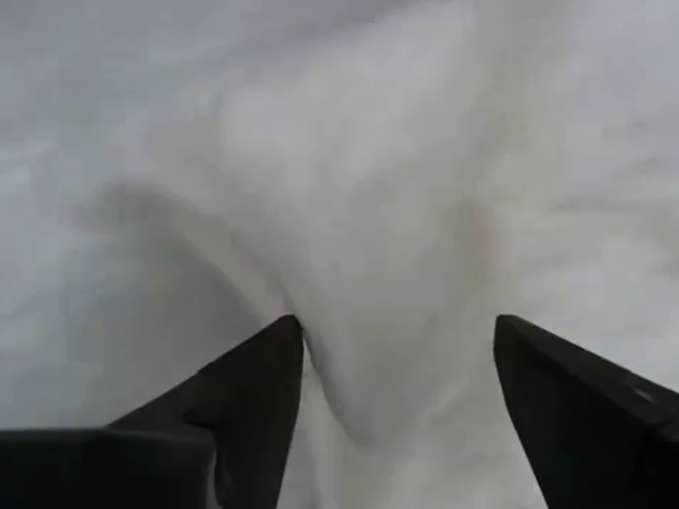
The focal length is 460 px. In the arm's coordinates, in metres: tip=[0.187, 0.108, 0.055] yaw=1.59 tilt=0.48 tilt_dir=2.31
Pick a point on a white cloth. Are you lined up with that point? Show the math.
White cloth: pixel (386, 283)
Going straight down, the gripper lands at: (333, 310)
Offset right in the image ≈ 0.019 m
Offset up in the image ≈ 0.009 m
Image right, in the arm's axes = (cos(yaw), sin(yaw)) = (cos(1.59), sin(1.59)) = (-0.019, 1.000)
Image up, in the arm's axes = (-sin(yaw), cos(yaw)) = (-1.000, -0.019)
Move = offset right × image right + offset up × image up = 0.019 × (-0.019, 1.000) + 0.009 × (-1.000, -0.019) = (-0.009, 0.019) m
Target = tip + move = (0.187, 0.108) + (-0.009, 0.019) = (0.178, 0.127) m
Length of the move = √((-0.009)² + 0.019²) = 0.021 m
Lined up (within 0.02 m)? 0.021 ≥ 0.02, so no
